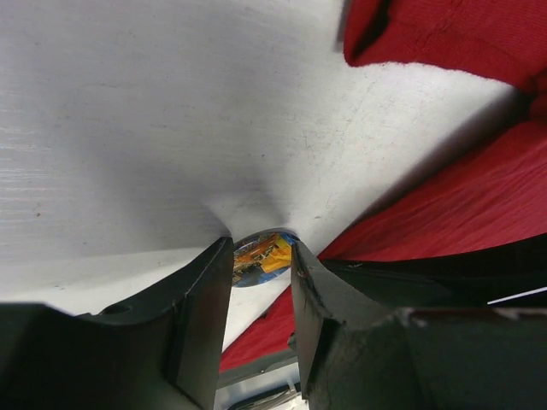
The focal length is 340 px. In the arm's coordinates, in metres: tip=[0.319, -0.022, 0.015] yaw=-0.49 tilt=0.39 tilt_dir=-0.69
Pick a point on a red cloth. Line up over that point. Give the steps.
Red cloth: pixel (485, 201)
Going straight down, the gripper lands at: (255, 236)
Offset right in the picture ≈ 0.167 m
Offset up in the picture ≈ -0.057 m, ignoring height (the point only appears above the landing spot because of the viewpoint)
Picture right, in the arm's axes = (cos(yaw), sin(yaw)) = (cos(-0.49), sin(-0.49)) = (0.882, -0.471)
Picture up, in the arm's axes = (-sin(yaw), cos(yaw)) = (0.471, 0.882)
Move = offset right · picture right + offset up · picture up = 0.167 · (0.882, -0.471) + (-0.057) · (0.471, 0.882) = (0.120, -0.129) m
New position = tip + move = (0.319, -0.022) + (0.120, -0.129) = (0.439, -0.151) m
Length of the move = √(0.120² + (-0.129)²) = 0.176 m
Lined up already (within 0.02 m)? 0.176 ≥ 0.02, so no
